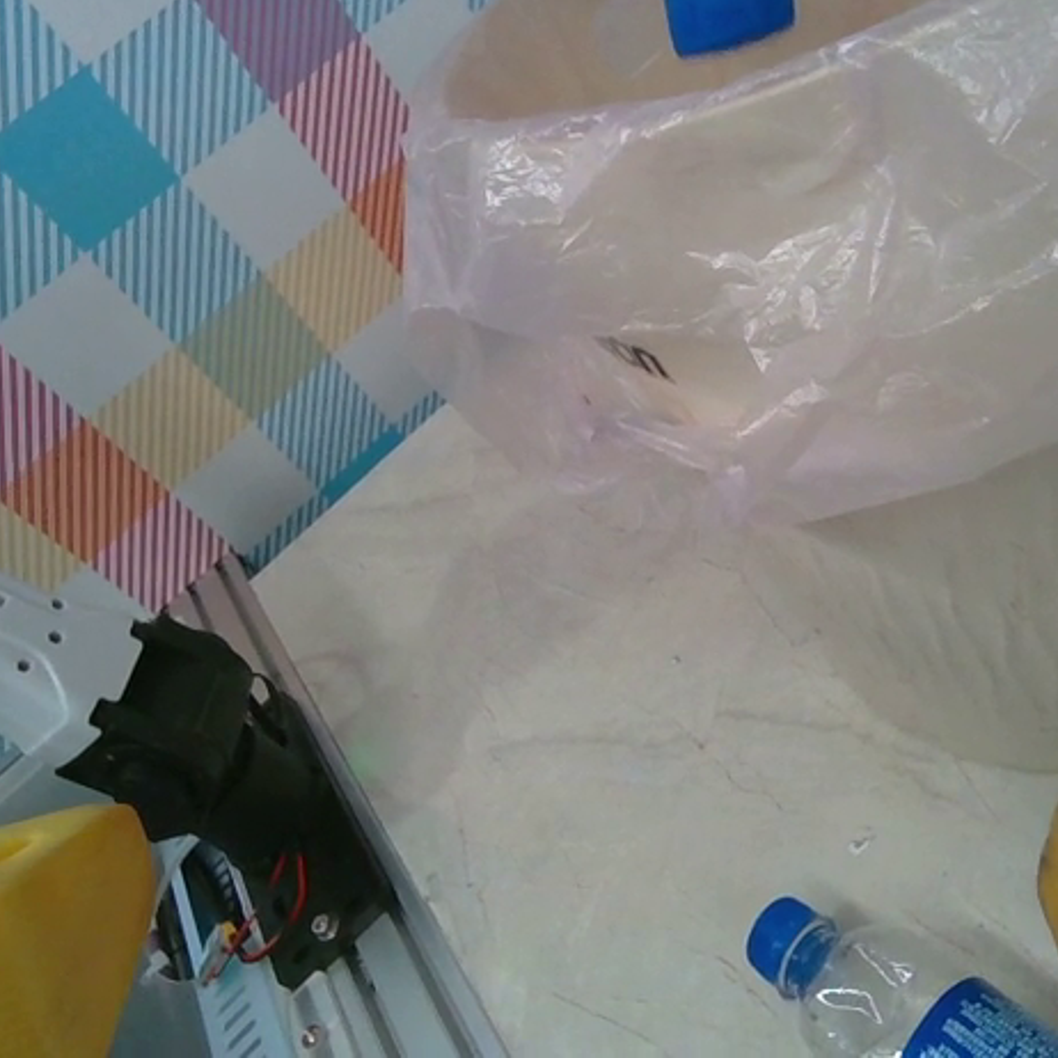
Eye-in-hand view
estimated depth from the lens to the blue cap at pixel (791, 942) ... 314 mm
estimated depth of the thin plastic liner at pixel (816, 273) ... 165 mm
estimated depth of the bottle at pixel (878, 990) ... 279 mm
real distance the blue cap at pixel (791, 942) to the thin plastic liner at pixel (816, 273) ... 247 mm
